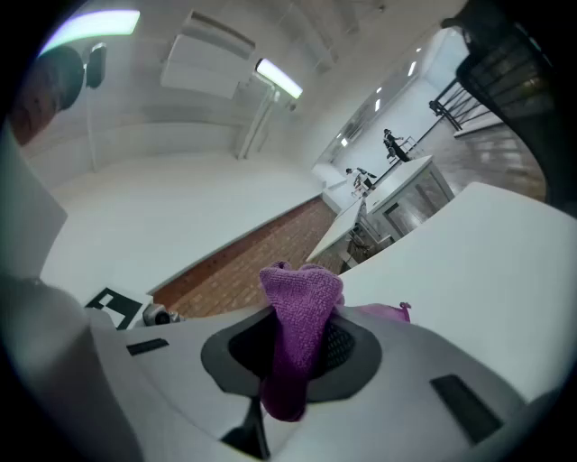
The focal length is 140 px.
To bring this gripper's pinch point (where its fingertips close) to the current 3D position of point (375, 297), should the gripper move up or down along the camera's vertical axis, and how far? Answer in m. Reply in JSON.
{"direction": "down", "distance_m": 0.102}

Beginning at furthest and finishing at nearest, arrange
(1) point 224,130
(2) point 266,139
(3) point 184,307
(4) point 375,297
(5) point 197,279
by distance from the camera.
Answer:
(2) point 266,139, (1) point 224,130, (5) point 197,279, (3) point 184,307, (4) point 375,297

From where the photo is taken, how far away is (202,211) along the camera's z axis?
1271mm

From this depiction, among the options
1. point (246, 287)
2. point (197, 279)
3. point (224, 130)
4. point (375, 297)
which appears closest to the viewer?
point (375, 297)

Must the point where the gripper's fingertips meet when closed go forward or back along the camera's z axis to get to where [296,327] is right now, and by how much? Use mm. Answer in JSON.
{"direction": "back", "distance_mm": 35}

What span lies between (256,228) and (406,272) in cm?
153.5

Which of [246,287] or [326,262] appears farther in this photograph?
[326,262]

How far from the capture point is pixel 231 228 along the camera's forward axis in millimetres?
1360

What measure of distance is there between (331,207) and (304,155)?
5.063 ft

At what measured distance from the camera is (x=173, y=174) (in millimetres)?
1265

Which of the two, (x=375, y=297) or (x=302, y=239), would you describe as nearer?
(x=375, y=297)

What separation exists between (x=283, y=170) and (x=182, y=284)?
2.771 meters

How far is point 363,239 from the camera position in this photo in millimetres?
2412

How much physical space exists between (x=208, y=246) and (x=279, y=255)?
2.703 ft

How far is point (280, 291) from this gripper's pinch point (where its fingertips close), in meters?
0.033

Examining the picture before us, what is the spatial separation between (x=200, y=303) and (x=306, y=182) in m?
3.106

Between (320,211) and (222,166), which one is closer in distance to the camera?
(222,166)

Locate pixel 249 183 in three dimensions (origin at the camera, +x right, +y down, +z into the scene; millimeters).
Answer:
(-667, -768, 1962)

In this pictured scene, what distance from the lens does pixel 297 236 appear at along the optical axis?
6.747ft

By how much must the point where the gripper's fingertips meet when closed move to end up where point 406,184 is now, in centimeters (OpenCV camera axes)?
(73.0, -36.7, 58.5)

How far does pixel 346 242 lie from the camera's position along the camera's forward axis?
1128mm

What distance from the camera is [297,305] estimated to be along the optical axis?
7.0cm

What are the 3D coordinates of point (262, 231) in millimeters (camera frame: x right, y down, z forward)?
(-386, -28, 1724)

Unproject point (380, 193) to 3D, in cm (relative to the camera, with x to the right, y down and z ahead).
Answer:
(73.5, -33.9, 100.9)

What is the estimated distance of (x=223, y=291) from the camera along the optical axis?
3.497ft

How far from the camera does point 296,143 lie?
3191 mm

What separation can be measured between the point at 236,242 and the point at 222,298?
0.609 m
